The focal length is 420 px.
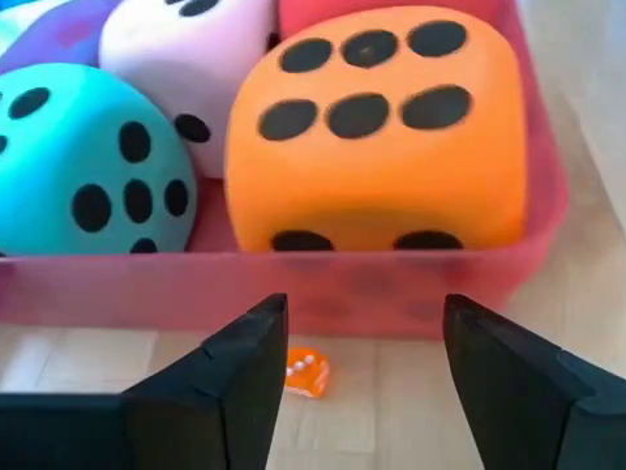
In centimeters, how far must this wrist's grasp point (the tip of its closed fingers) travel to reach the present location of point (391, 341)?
6.4

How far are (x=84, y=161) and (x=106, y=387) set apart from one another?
0.326 ft

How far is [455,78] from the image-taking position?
0.120m

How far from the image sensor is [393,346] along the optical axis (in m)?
0.164

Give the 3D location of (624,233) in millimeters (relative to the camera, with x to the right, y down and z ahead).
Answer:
(127, -1, 167)

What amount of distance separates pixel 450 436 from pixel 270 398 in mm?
87

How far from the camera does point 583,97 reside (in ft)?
0.707

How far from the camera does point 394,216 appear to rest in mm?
112

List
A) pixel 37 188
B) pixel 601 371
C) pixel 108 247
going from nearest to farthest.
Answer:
pixel 601 371, pixel 37 188, pixel 108 247

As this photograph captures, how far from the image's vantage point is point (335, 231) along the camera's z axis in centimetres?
11.9

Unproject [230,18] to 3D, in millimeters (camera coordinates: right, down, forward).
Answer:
(-35, -91, 178)

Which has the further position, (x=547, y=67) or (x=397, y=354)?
(x=547, y=67)

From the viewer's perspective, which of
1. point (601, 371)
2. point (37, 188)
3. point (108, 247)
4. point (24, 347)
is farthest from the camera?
point (24, 347)

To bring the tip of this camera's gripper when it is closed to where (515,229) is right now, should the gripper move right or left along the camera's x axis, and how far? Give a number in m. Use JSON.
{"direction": "right", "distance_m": 0.041}

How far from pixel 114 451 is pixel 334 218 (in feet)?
0.283

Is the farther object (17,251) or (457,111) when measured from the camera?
(17,251)

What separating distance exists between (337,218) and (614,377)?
71 mm

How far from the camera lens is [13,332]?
0.218m

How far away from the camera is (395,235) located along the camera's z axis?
0.116 meters

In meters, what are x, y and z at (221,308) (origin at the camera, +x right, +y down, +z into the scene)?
(-0.034, 0.028, 0.159)

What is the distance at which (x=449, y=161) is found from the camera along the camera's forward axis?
0.108 meters

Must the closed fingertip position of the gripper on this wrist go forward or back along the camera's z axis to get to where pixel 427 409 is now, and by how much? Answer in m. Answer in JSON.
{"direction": "forward", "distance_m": 0.039}

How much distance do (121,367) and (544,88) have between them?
10.14 inches

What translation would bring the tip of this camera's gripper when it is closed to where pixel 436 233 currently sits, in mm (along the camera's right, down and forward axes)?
(20, -21, 4)

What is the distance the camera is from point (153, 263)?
12.6 cm

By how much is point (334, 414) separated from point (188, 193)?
123 millimetres

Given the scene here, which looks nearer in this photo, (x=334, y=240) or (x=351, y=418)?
(x=334, y=240)
